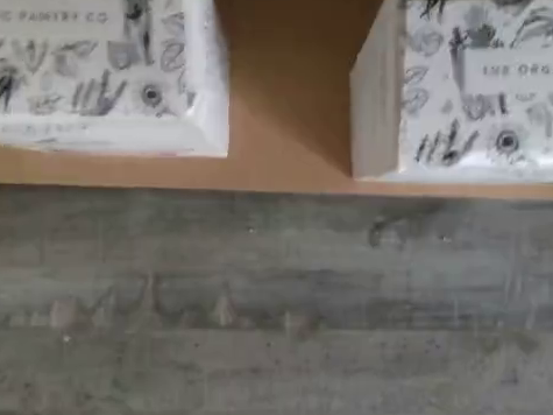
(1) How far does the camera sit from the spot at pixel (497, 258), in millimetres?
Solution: 486 mm.
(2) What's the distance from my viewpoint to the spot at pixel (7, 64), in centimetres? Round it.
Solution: 23 cm.
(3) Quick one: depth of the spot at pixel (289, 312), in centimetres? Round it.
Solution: 48 cm.
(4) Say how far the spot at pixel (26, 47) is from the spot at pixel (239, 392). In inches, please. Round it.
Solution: 12 in.
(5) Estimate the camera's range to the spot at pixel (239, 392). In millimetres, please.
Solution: 482 mm.
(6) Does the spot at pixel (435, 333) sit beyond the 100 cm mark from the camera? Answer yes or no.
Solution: No.
